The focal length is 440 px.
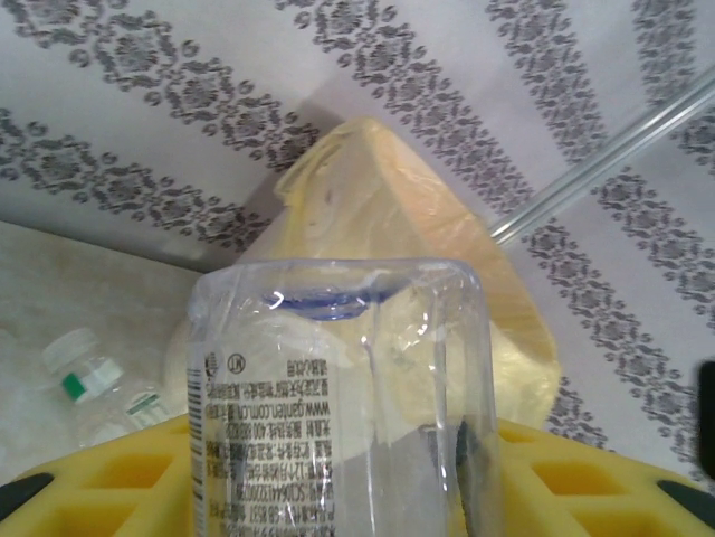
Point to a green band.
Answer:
[74,387]

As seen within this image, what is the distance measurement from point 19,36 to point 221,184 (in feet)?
0.698

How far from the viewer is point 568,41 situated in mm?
510

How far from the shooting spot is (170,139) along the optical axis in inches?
16.48

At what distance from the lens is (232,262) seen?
0.603 metres

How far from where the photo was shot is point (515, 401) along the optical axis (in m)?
0.319

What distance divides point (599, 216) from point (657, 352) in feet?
0.750

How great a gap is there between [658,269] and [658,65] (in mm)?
289

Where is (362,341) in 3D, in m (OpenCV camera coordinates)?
(0.002, 0.010, 0.062)

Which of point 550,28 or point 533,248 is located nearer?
point 550,28

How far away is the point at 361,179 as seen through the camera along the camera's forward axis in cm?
30.0

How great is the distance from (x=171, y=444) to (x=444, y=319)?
0.050m

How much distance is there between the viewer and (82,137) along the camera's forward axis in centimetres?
38.4

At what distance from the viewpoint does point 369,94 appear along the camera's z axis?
464mm

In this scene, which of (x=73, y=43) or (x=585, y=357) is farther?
(x=585, y=357)

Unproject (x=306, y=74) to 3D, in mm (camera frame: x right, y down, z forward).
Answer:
(-41, -189, 418)

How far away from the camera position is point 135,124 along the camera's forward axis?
39.4 centimetres

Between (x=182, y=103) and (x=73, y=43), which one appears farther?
(x=182, y=103)
